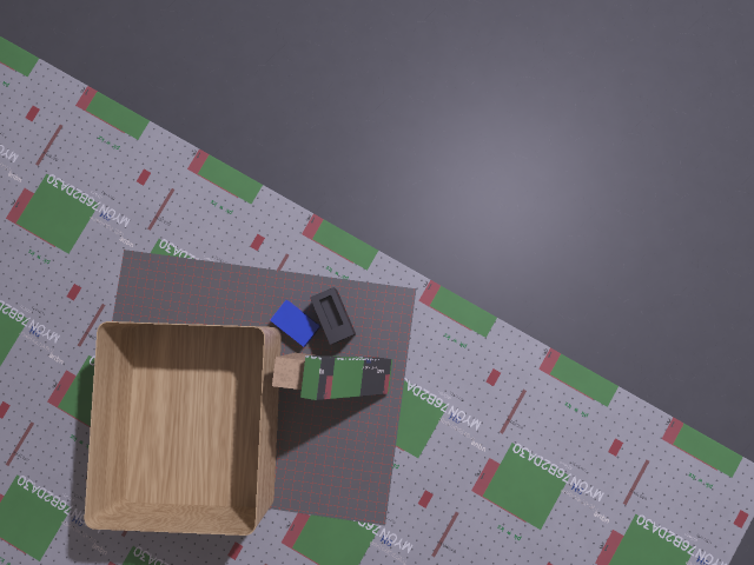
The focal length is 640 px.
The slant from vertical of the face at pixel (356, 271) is 90°.
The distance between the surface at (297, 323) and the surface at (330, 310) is 62 mm.
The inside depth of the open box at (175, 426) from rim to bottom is 137 mm.
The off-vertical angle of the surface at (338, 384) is 25°.
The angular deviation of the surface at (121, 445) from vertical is 0°.
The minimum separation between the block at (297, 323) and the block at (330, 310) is 7 mm.
